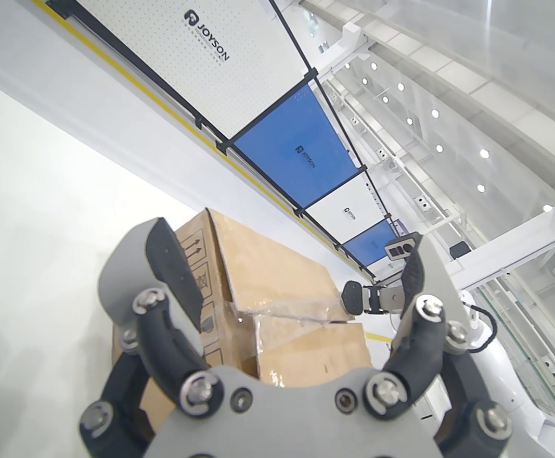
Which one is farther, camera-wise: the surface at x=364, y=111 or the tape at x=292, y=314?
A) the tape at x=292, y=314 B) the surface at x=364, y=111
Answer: B)
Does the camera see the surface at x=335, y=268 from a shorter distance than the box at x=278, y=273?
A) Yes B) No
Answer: B)
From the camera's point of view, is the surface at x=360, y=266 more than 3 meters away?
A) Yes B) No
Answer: A)
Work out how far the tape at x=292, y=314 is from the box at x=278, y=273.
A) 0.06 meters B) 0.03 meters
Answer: A)
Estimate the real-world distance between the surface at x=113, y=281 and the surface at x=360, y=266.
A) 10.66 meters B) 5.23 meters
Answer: B)
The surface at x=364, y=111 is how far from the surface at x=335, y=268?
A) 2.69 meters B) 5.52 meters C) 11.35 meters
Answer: B)
